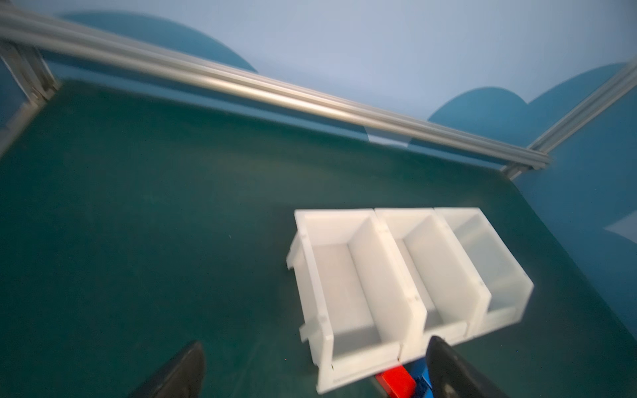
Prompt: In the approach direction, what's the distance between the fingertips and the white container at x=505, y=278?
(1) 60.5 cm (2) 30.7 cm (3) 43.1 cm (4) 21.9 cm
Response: (4) 21.9 cm

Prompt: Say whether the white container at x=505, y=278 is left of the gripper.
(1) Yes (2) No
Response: (2) No

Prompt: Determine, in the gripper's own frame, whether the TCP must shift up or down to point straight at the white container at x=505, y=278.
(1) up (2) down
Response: (2) down

